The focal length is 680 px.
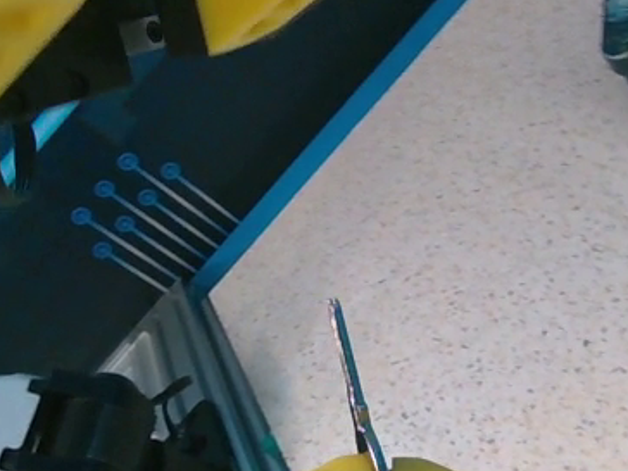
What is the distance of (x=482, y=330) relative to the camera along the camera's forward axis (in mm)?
410

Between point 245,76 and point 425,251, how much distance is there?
1.037ft

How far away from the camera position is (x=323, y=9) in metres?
0.707

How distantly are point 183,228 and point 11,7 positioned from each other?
665mm

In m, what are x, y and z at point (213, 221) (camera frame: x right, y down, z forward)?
(-0.109, -0.015, 0.756)

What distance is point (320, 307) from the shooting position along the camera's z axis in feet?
1.790

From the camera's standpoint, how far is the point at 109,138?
0.687 meters

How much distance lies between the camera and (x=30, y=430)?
15.58 inches

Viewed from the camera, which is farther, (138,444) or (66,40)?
(138,444)

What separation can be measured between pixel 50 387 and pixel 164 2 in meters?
0.308

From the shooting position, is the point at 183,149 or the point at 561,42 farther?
the point at 183,149

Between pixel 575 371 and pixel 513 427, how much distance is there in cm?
4.5

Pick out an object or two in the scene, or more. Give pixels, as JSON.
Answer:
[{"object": "key", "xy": [356, 382]}]

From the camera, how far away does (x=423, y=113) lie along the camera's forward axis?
0.603m

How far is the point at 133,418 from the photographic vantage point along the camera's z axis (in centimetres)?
42.5

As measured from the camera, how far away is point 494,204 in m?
0.468

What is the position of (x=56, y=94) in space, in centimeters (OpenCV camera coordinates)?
(-6.0, -3.3, 16.4)

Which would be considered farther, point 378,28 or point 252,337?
point 378,28
